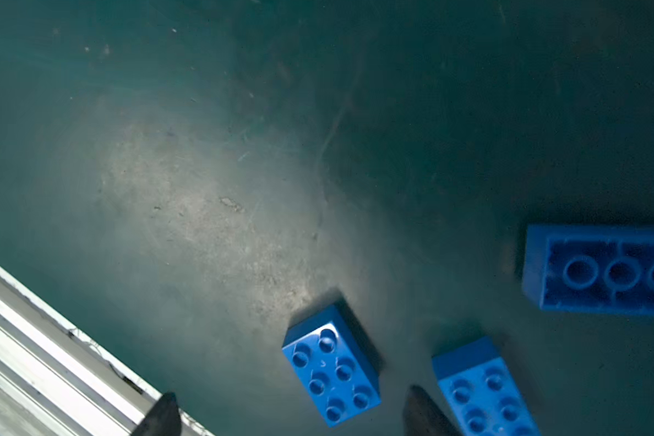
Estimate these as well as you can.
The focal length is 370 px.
- If someone who confuses left with right were asked to point at the object on the left here, which would they point at, the blue brick at pixel (591,270) or the blue lego at pixel (477,386)?
= the blue brick
- After flipping this image so left swaps with right, is the blue lego at pixel (477,386) on the left or right?
= left
- Reading the picture upward from its lower edge, which comes last, the blue lego at pixel (477,386) or the blue brick at pixel (591,270)?
= the blue brick
- With y measured upward from the image's bottom edge, is the y of the blue brick at pixel (591,270) less than the y of the blue lego at pixel (477,386)?
= no
